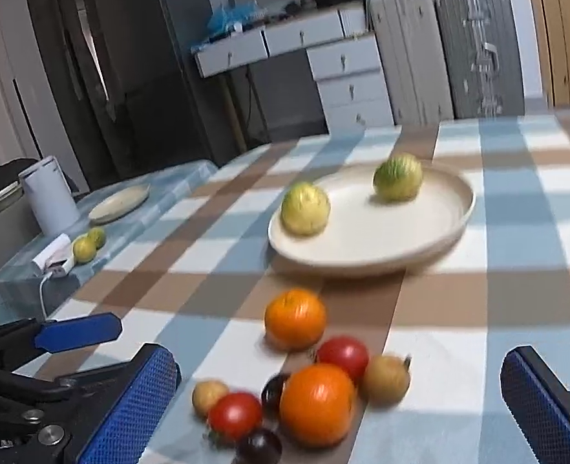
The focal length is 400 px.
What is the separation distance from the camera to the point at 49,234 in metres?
1.050

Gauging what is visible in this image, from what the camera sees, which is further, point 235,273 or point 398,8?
point 398,8

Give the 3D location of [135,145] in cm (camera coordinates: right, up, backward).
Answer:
(-98.5, 55.9, -242.5)

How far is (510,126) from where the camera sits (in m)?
0.495

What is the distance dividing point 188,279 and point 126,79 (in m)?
2.234

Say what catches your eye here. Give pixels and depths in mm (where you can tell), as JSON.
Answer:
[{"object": "white kettle", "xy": [49, 195], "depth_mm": 1013}, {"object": "yellow-green fruit", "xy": [306, 208], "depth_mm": 357}, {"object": "cream plate", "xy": [424, 233]}, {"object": "green fruit", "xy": [398, 178], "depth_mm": 361}]

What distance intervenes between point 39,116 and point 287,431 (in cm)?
333.3

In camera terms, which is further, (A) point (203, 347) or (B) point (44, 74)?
(B) point (44, 74)

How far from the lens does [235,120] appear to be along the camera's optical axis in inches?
90.68

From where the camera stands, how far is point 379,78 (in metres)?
1.707

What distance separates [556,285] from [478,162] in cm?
23.5

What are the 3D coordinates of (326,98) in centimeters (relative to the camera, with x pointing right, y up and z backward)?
(18.9, 65.5, -186.5)

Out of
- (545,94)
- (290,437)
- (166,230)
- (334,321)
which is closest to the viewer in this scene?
(290,437)

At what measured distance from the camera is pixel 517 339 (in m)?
0.195

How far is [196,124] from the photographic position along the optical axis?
84.29 inches

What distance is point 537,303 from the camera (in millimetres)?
211

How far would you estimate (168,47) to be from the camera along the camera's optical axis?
76.30 inches

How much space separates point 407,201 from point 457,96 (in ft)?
4.970
